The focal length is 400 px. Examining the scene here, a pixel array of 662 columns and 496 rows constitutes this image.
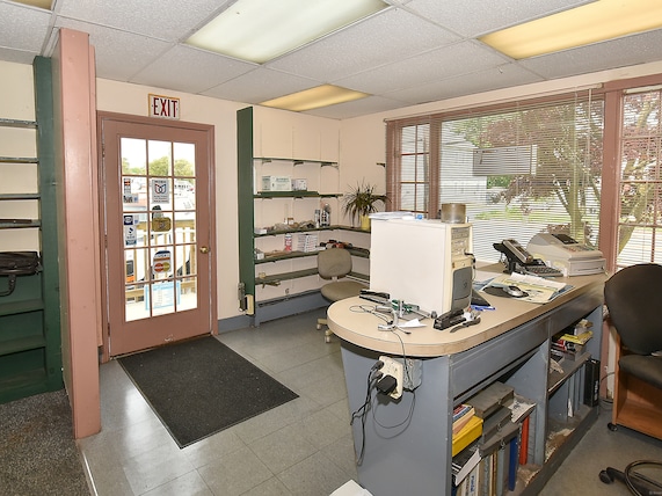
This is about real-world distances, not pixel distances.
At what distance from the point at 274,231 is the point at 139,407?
2373mm

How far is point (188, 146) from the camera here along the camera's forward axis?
4.12 m

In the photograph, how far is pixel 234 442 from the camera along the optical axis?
2.58m

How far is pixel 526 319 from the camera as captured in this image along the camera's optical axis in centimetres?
195

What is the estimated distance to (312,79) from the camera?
3579mm

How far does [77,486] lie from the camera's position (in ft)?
7.09

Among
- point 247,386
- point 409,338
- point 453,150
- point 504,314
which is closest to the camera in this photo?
point 409,338

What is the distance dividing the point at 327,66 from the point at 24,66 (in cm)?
238

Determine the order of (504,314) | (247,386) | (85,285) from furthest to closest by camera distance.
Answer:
1. (247,386)
2. (85,285)
3. (504,314)

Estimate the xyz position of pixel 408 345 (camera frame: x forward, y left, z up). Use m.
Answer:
(1.51, -0.29, -0.36)

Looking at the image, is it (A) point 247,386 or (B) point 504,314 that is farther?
(A) point 247,386

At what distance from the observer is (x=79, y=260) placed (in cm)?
246

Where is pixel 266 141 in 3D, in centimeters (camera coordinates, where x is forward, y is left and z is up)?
(478, 77, 126)

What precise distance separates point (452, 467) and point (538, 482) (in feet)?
2.82

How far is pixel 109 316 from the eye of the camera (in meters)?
3.77

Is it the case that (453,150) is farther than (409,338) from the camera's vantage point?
Yes

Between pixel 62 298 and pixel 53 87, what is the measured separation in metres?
1.52

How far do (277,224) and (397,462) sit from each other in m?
3.56

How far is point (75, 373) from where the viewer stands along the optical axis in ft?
8.24

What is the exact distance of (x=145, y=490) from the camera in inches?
84.5

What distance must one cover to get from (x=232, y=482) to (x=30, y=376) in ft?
7.04

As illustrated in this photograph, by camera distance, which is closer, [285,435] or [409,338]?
[409,338]

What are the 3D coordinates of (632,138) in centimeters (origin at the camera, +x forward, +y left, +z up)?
(314, -229, 83)
